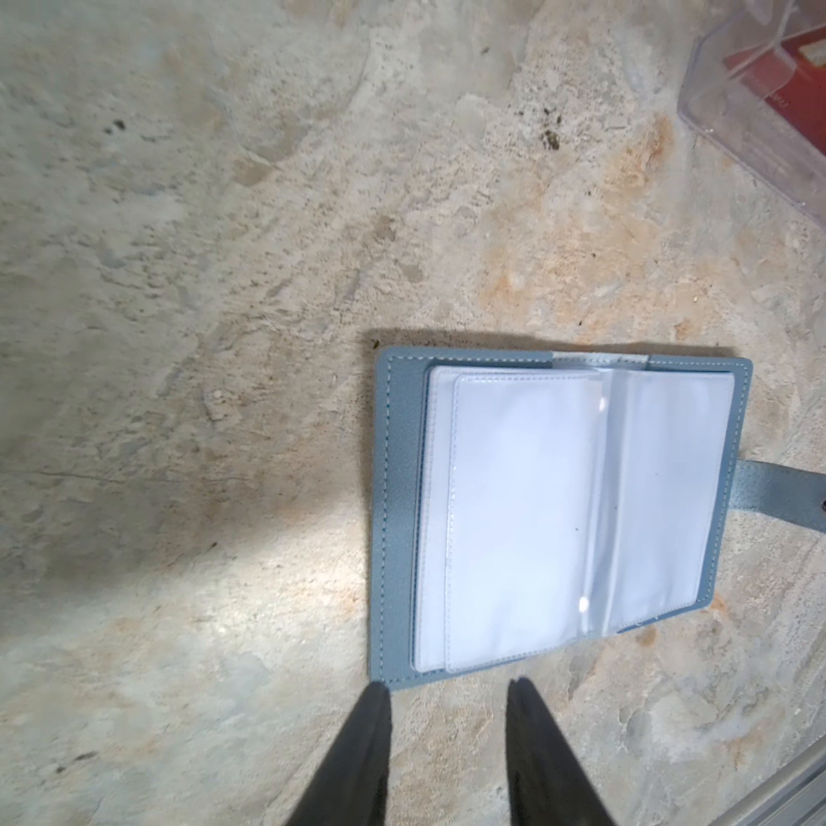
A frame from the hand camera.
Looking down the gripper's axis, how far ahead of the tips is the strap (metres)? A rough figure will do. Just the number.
0.09

